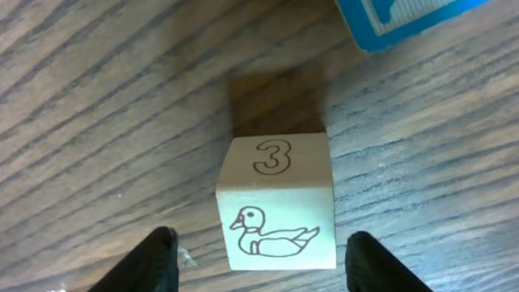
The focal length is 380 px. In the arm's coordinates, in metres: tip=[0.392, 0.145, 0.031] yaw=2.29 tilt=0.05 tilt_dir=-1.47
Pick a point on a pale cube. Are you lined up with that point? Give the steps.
Pale cube: pixel (274, 199)
Spot straight below the gripper: (273, 232)
Gap right in the image ≈ 0.000 m
Gap up in the image ≈ 0.011 m
Image right, in the arm's axes = (cos(yaw), sin(yaw)) = (cos(2.29), sin(2.29)) = (-0.659, 0.752)
Image up, in the arm's axes = (-sin(yaw), cos(yaw)) = (-0.752, -0.659)
Move = gap right * image right + gap up * image up = 0.000 * (-0.659, 0.752) + 0.011 * (-0.752, -0.659) = (-0.008, -0.007) m
Target = tip + move = (0.392, 0.145) + (-0.008, -0.007) = (0.384, 0.138) m
Distance to move = sqrt((-0.008)^2 + (-0.007)^2) = 0.011 m
Lined up (within 0.02 m)? 0.011 < 0.02, so yes
